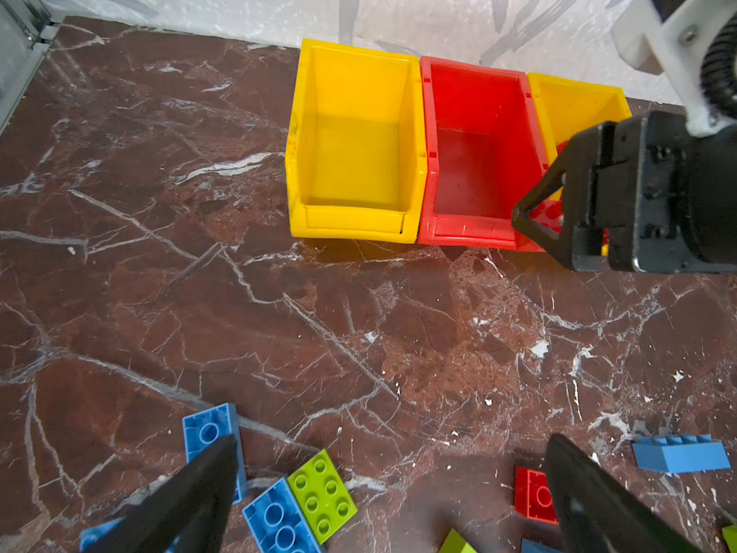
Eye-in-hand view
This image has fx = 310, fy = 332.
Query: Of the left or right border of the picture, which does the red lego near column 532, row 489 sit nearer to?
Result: Right
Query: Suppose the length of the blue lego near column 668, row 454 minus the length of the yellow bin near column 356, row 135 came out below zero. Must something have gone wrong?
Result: No
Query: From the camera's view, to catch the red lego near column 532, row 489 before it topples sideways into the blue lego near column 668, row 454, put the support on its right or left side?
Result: Right
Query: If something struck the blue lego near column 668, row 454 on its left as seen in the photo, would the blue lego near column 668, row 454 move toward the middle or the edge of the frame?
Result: The edge
